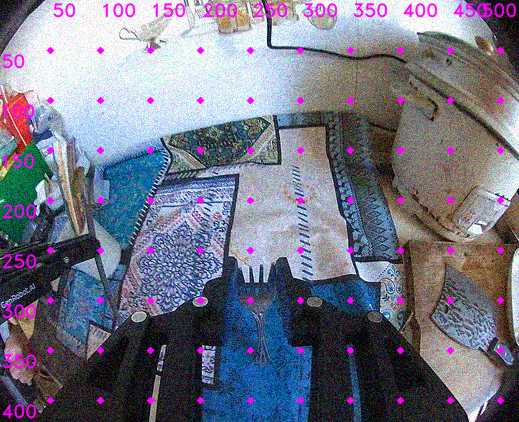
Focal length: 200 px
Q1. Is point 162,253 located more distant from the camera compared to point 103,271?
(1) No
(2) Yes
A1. (2)

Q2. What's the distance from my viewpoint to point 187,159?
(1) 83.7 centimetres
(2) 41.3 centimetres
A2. (2)

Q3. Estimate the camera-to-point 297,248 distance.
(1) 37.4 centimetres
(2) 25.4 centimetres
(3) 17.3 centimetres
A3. (2)

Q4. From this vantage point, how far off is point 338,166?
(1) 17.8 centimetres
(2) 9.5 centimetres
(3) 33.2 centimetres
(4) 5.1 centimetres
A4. (3)

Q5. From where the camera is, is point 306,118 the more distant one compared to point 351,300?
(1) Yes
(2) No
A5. (1)

